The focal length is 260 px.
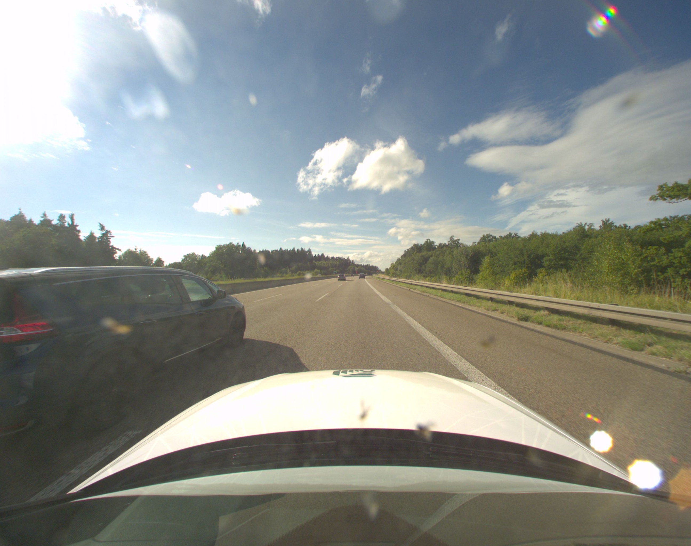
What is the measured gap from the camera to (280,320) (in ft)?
28.6

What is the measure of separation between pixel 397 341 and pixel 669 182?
1304 inches

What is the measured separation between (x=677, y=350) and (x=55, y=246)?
100m

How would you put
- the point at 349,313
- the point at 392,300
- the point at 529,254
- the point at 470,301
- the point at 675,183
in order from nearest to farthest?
the point at 349,313, the point at 470,301, the point at 392,300, the point at 675,183, the point at 529,254

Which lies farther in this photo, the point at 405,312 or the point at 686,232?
the point at 686,232

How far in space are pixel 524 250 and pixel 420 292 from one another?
39.6 m

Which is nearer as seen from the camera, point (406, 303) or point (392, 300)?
point (406, 303)

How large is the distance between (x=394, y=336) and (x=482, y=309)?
6.02 m

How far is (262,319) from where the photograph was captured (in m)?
8.79

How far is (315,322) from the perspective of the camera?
26.7 feet

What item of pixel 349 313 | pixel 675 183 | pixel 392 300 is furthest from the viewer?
pixel 675 183

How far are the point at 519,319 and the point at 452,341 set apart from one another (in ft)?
12.9

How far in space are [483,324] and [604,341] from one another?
101 inches

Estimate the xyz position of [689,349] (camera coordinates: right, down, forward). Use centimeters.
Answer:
(570, 130, 435)

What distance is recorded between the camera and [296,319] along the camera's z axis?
343 inches

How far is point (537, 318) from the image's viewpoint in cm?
758

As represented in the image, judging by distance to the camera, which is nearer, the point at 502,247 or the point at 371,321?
the point at 371,321

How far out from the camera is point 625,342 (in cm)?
511

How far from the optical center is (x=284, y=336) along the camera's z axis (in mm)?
6270

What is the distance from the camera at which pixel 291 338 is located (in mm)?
6083

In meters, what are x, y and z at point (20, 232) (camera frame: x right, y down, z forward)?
(-82.61, -9.58, 64.75)

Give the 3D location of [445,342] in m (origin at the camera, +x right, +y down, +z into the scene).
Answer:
(2.08, 1.53, 5.63)

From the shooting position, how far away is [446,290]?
58.1 feet
